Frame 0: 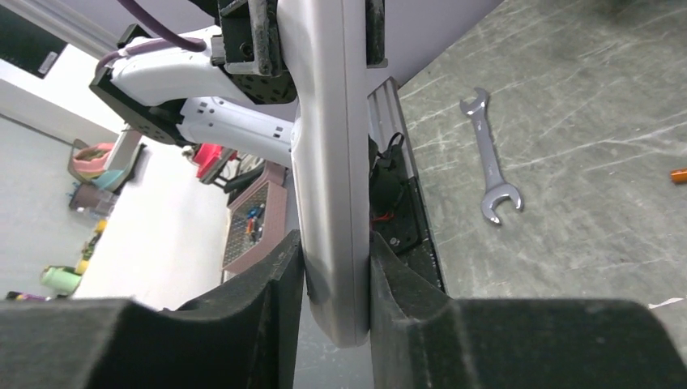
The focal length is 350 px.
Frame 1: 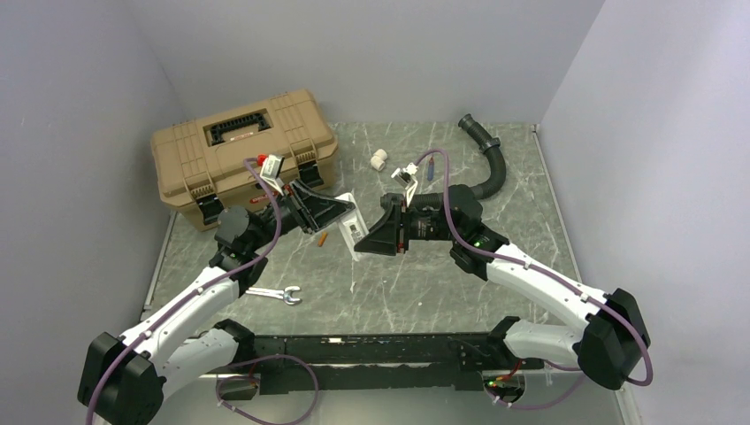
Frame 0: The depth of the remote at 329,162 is 9.9 cm.
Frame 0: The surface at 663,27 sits 36.9 cm from the camera.
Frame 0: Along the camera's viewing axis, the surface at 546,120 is 42.2 cm out.
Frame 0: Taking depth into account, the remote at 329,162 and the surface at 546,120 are 41.2 cm apart.
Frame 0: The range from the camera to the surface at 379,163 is 60.7 cm.
